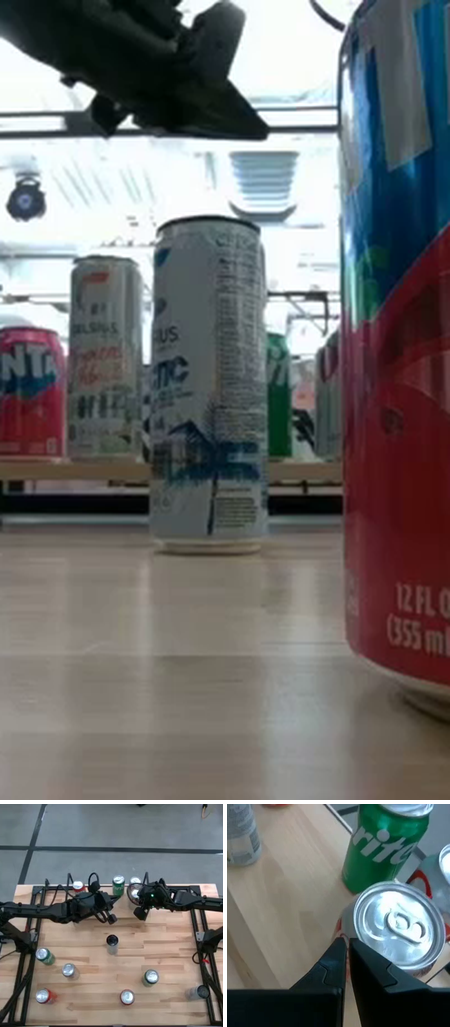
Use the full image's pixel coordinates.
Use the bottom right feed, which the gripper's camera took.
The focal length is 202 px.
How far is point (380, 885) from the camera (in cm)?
13.4
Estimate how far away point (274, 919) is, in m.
0.236
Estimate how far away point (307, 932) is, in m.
0.234
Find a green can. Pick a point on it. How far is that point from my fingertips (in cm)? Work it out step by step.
Where the fingertips would meet: at (352, 948), depth ≈ 10.9 cm
Green can: at (386, 842), depth ≈ 17.5 cm
Forward = object depth - fingertip depth = 17.5 - 10.9 = 6.6 cm
Right of the fingertips ≈ 3.6 cm
Down from the fingertips ≈ -8.0 cm
Distance = √(forward² + right² + down²) = √(6.6² + 3.6² + (-8.0)²) = 11.0 cm
